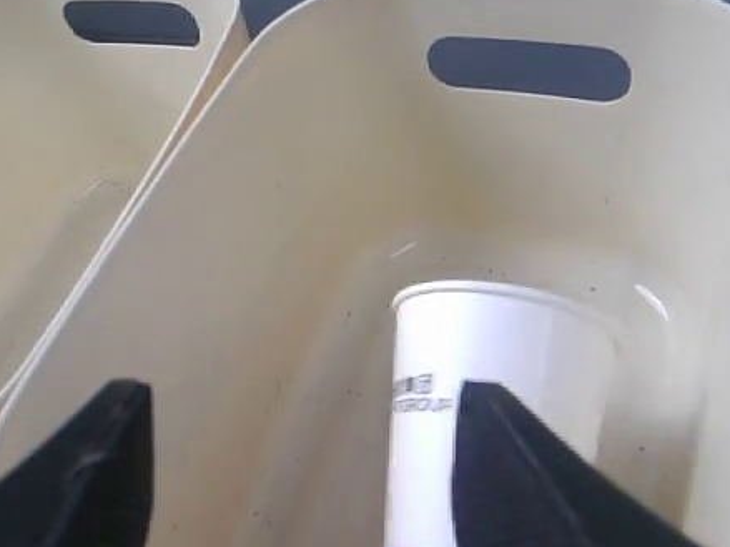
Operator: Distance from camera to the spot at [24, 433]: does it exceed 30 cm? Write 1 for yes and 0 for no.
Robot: 0
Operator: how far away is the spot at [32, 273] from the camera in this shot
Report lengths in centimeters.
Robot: Approximately 43.9 cm.
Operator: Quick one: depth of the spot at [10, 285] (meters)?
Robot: Approximately 0.431 m.
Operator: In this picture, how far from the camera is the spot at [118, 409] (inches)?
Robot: I'd say 4.1 in.
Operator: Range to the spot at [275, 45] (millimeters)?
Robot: Its depth is about 296 mm.
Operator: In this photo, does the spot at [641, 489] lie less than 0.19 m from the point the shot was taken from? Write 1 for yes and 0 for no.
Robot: 0
